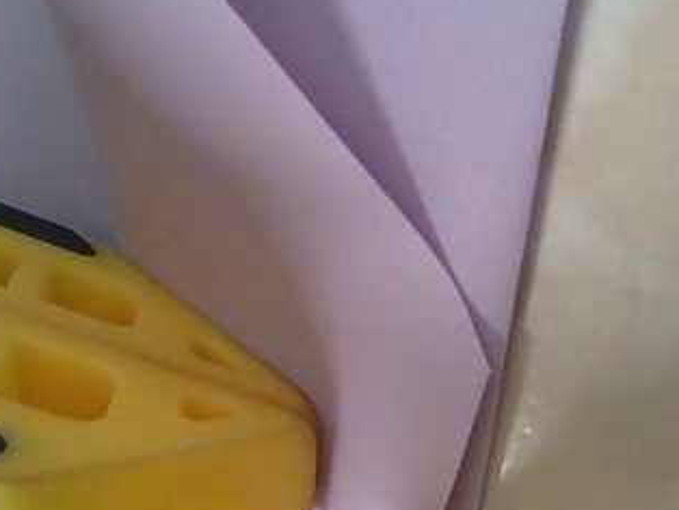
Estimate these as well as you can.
Q1. At what distance from the camera does the paper at (x=342, y=106) appear?
A) 0.35 metres
B) 0.09 metres
C) 0.17 metres
A1. B) 0.09 metres

Q2. Where along the depth axis is the spot at pixel (x=522, y=372), counting from the camera?
A) 0.04 metres
B) 0.02 metres
C) 0.01 metres
D) 0.08 metres
A2. D) 0.08 metres

Q3. Depth estimate for the spot at pixel (x=459, y=290), please.
A) 0.08 metres
B) 0.04 metres
C) 0.17 metres
D) 0.02 metres
A3. A) 0.08 metres

